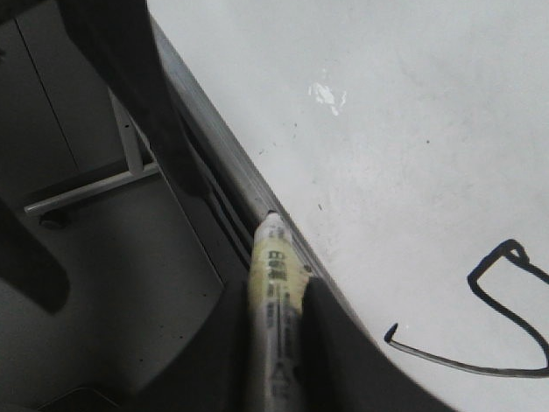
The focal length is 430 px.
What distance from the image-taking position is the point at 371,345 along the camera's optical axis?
8.2 cm

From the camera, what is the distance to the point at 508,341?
209 mm

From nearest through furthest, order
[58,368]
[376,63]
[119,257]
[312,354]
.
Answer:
[312,354] < [376,63] < [58,368] < [119,257]

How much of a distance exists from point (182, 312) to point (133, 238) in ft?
0.860

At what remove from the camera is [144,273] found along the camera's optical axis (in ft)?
3.828

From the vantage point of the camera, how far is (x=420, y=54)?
241mm

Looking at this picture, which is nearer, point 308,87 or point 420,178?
point 420,178

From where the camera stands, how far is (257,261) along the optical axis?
0.116m

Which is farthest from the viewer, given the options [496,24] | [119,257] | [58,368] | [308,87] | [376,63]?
[119,257]

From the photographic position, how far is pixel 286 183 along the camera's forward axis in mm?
284

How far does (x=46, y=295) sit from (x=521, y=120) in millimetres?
218

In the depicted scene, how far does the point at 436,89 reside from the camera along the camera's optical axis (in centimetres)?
23.5

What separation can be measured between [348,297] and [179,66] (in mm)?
226

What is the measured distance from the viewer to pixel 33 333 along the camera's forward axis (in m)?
1.066

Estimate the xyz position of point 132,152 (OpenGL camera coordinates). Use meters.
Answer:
(-0.390, 0.147, -1.185)

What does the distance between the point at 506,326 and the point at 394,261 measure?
0.061m

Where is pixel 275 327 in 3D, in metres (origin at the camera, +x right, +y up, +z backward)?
(0.000, -0.027, -0.095)

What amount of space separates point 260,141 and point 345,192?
0.248 feet

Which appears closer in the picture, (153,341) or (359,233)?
(359,233)

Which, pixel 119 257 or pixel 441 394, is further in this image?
pixel 119 257

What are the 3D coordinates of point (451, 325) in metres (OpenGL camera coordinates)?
(0.091, -0.062, -0.224)

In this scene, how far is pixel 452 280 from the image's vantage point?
0.736ft

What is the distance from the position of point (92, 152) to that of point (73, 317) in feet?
1.464
